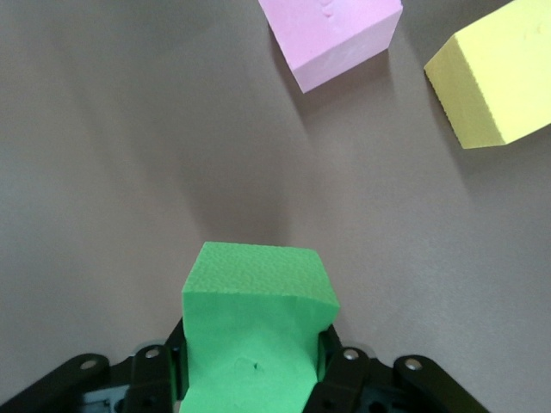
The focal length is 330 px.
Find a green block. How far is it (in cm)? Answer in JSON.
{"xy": [259, 301], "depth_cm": 12.5}
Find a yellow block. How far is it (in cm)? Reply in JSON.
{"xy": [488, 75], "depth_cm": 16.1}
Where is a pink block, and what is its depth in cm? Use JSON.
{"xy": [325, 36], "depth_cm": 17.3}
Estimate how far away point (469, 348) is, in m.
0.237
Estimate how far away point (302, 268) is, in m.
0.151
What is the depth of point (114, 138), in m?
0.267
